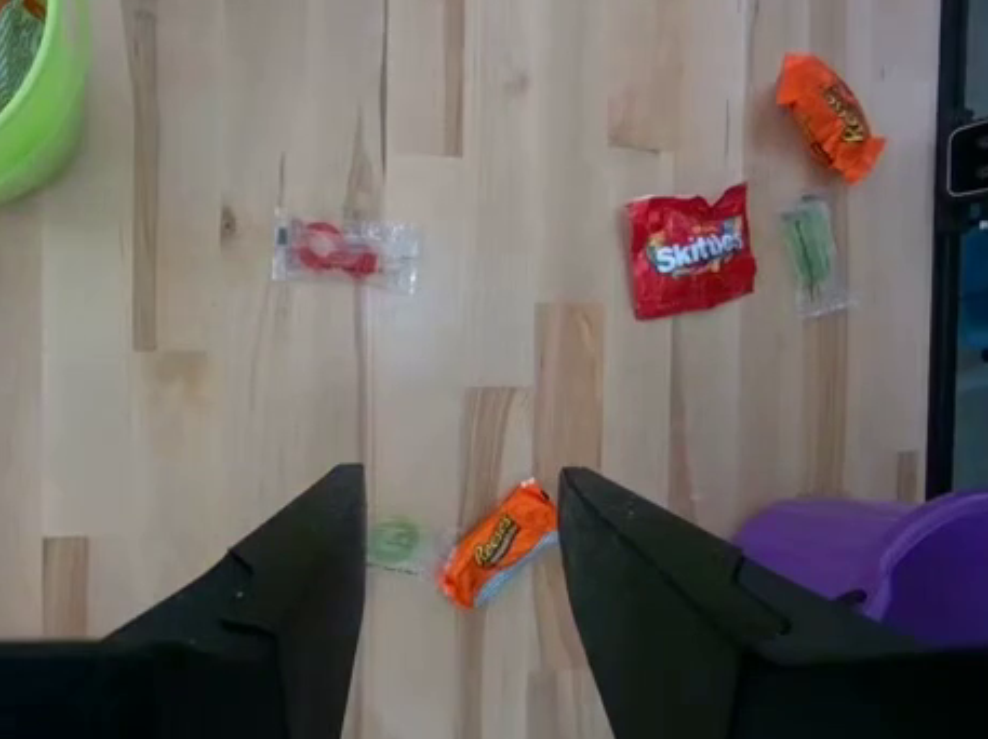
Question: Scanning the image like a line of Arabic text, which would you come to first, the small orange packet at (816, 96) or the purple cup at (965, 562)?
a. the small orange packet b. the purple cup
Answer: b. the purple cup

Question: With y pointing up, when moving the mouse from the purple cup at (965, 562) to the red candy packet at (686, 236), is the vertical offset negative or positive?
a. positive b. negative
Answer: a. positive

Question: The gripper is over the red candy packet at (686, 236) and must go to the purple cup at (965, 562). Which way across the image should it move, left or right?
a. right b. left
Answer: a. right

